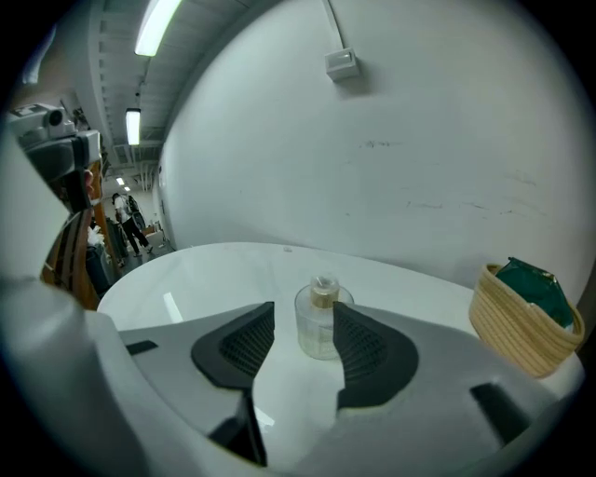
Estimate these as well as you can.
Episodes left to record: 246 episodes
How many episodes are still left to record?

There are 246 episodes left to record.

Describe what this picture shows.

A gripper with black fingertips reaches toward a small clear bottle on a white table, with a woven basket holding something green to the right, a white wall behind, and a person standing in the distance on the left.

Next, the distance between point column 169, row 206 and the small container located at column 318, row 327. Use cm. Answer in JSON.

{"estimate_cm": 299.9}

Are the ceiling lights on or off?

The ceiling lights are on.

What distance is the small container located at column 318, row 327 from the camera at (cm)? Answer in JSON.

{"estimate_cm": 12.9}

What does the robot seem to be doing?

Picking up a small clear bottle

